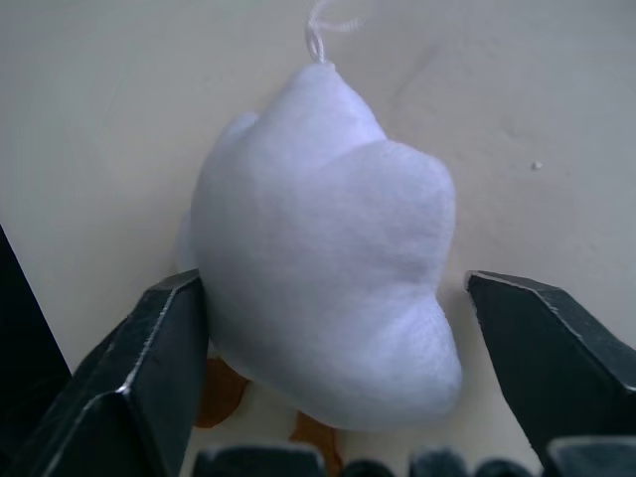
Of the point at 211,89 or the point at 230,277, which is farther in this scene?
the point at 211,89

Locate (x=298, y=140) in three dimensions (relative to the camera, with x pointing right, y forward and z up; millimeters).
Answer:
(-3, 76, 19)

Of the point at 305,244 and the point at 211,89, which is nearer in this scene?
the point at 305,244

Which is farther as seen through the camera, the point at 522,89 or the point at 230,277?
the point at 522,89

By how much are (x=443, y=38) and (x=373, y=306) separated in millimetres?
95

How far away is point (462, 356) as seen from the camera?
9.6cm

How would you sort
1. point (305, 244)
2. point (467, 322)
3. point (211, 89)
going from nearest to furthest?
point (305, 244), point (467, 322), point (211, 89)

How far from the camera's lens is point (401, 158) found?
7.5 cm

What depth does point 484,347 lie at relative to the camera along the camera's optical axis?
96 millimetres

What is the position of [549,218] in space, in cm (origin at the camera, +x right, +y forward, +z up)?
(6.2, 10.3, 0.5)

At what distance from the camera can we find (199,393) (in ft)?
0.263

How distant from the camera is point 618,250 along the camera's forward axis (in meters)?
0.097

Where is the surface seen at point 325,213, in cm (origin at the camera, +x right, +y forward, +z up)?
(0.2, 7.1, 0.4)

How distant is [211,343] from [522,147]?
99 mm

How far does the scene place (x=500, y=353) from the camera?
87 millimetres

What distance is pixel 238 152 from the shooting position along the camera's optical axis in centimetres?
8.0

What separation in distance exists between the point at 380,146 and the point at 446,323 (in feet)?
0.134

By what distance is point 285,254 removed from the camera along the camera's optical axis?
0.071 m

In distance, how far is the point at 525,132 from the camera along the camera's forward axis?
0.363 feet

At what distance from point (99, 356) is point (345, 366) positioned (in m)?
0.041

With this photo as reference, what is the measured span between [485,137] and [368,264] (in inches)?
2.58

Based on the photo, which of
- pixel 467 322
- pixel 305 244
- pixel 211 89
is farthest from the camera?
pixel 211 89
